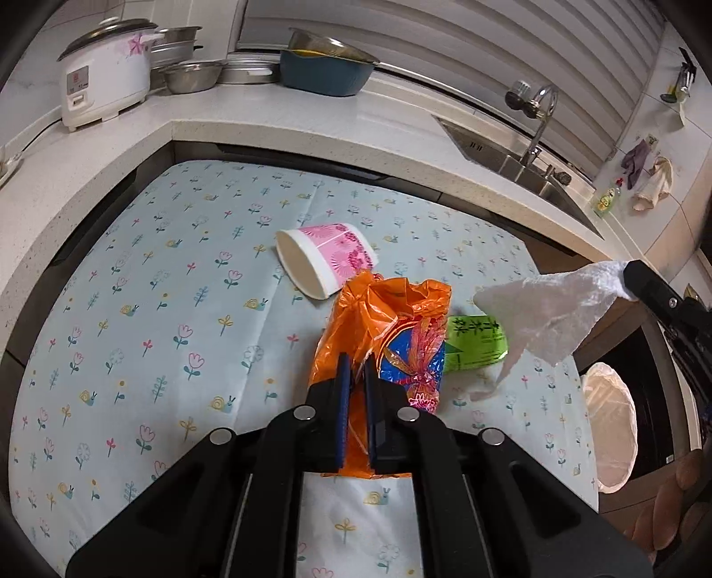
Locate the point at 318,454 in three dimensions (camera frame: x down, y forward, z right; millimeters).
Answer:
(44, 62, -10)

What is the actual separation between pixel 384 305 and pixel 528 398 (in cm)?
24.3

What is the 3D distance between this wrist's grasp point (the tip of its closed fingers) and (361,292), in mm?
33

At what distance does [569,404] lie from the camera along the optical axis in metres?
0.249

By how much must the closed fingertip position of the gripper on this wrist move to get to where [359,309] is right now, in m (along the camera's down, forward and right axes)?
(-0.025, -0.006, 0.001)

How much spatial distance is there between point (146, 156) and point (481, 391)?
0.554 metres

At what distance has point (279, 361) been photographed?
21.5 centimetres

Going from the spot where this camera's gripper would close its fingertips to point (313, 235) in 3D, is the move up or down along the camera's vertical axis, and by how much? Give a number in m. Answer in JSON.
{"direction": "up", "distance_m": 0.086}

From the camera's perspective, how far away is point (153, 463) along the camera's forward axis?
0.422ft

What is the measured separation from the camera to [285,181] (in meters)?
0.389

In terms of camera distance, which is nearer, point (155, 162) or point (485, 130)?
point (155, 162)

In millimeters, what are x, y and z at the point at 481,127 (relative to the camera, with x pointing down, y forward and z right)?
(-595, 808, 460)

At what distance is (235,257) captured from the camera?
27.3 cm

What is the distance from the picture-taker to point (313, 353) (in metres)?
0.227

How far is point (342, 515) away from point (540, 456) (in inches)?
8.35

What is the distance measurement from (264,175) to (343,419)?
0.407 m

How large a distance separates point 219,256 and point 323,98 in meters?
0.523

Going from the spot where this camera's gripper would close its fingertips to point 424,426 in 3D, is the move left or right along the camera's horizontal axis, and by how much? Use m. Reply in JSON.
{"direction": "right", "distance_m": 0.019}

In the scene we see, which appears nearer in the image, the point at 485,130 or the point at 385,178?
the point at 385,178

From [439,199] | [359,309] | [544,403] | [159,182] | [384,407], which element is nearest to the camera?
[384,407]

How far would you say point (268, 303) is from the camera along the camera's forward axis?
0.248 meters

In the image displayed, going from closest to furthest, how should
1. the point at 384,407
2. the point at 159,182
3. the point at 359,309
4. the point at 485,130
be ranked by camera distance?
1. the point at 384,407
2. the point at 359,309
3. the point at 159,182
4. the point at 485,130

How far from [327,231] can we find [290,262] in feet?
0.161

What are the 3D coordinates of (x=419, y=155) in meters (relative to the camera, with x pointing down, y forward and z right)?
(-0.225, 0.418, 0.105)

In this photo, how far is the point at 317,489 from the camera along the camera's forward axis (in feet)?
0.510

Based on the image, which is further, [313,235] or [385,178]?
[385,178]

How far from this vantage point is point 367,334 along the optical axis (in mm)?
115
